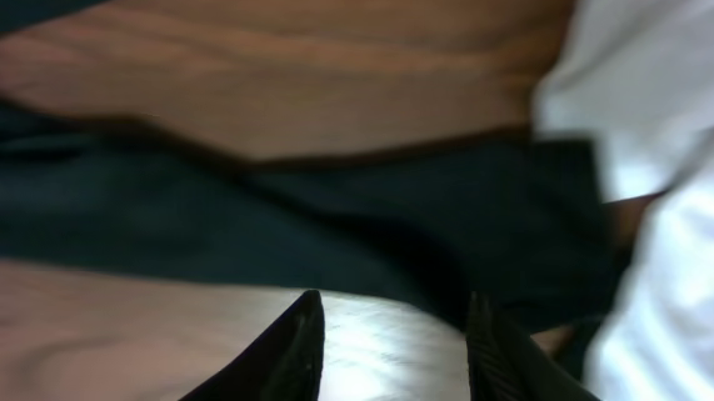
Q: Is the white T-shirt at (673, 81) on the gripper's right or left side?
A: Right.
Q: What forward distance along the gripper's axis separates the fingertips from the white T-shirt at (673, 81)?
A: Approx. 10.9 centimetres.
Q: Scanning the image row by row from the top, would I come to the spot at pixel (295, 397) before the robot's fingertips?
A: No.
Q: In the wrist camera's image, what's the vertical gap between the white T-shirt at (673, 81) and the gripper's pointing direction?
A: Up by 3.5 centimetres.
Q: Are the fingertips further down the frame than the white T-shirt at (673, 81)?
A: Yes.
